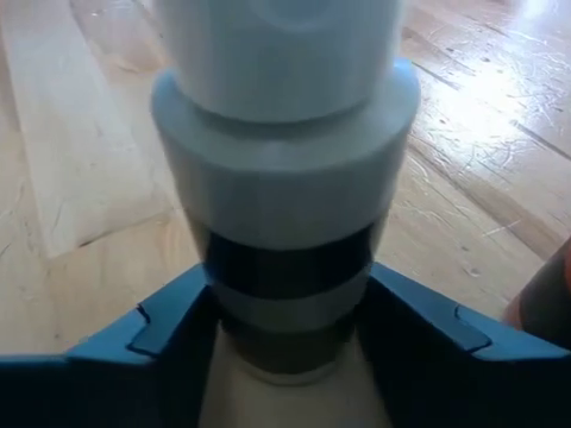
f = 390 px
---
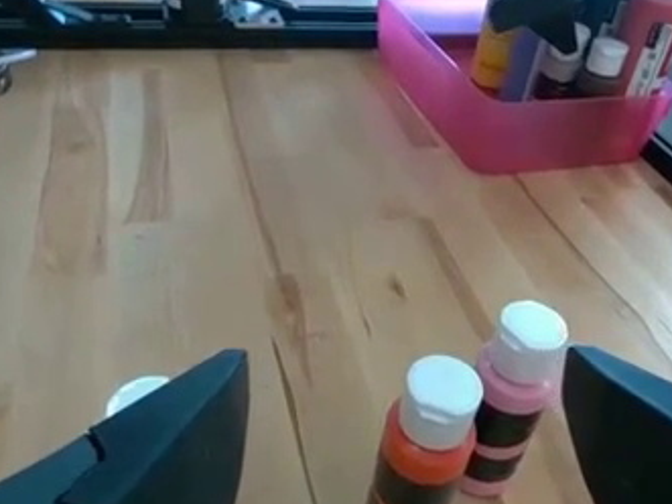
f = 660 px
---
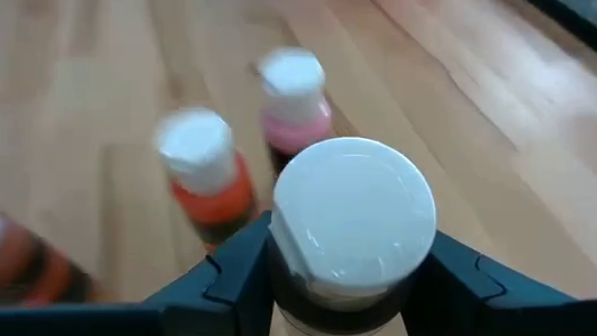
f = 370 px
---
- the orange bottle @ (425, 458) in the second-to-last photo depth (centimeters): 23.1
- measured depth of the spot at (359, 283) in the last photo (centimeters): 5.3
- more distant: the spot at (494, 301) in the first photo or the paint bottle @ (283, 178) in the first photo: spot at (494, 301) in the first photo
